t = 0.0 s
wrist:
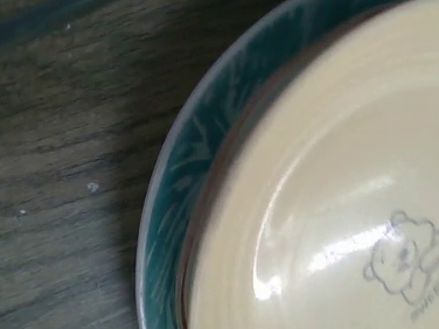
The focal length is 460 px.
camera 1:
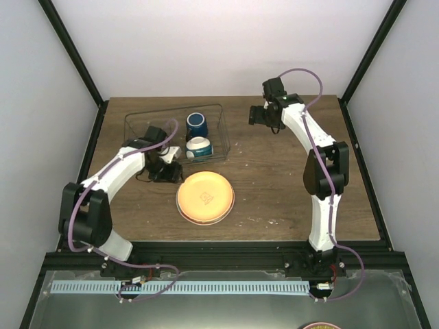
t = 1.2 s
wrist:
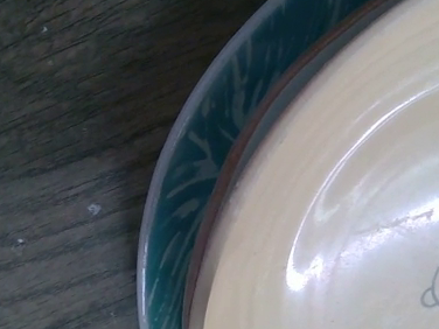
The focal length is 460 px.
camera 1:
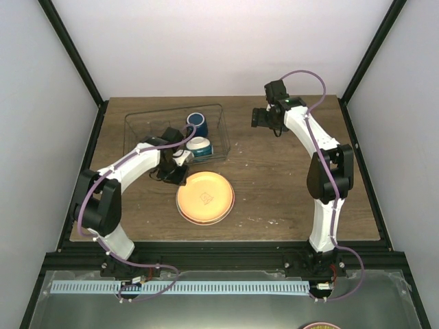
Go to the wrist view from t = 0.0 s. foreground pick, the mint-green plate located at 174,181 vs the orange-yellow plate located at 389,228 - the mint-green plate
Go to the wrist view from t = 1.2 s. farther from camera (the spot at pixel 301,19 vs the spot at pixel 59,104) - the spot at pixel 59,104
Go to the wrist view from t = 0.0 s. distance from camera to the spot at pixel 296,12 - 0.15 meters
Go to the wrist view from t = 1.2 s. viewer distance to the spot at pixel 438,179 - 0.12 meters
